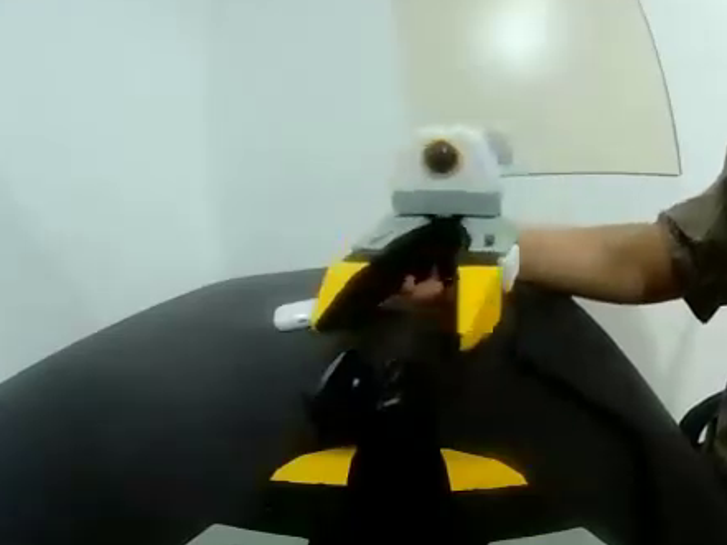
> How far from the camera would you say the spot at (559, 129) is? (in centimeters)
I'd estimate 56.3 centimeters.
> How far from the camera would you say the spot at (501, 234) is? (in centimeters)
I'd estimate 20.2 centimeters.
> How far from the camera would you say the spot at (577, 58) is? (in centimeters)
I'd estimate 51.1 centimeters.
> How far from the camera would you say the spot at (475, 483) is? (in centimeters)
I'd estimate 7.6 centimeters.
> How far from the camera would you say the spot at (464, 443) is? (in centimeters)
I'd estimate 13.7 centimeters.
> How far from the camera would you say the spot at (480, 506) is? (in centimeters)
I'd estimate 6.6 centimeters.
